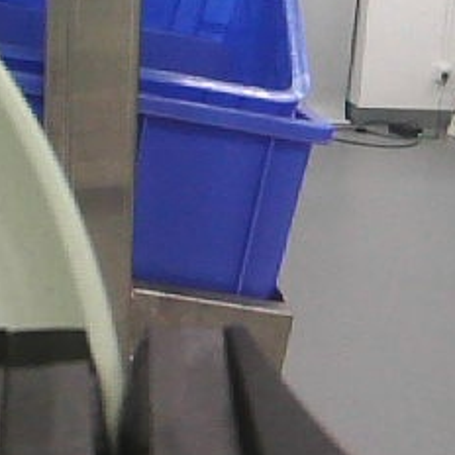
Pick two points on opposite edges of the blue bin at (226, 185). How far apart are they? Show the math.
Physical span ≈ 14.3 cm
Opposite edges: (214, 292), (236, 111)
Apparent span = √((236 − 214)² + (292 − 111)²) = 182 px
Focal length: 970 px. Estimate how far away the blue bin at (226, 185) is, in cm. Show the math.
Depth = focal length × physical span ÷ apparent span = 970 × 14.3 ÷ 182 = 76.2 cm
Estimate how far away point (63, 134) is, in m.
0.642
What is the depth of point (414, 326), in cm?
252.0
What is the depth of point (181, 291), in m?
0.736
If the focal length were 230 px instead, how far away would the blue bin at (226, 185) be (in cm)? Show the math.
Depth = focal length × physical span ÷ apparent span = 230 × 14.3 ÷ 182 = 18.1 cm
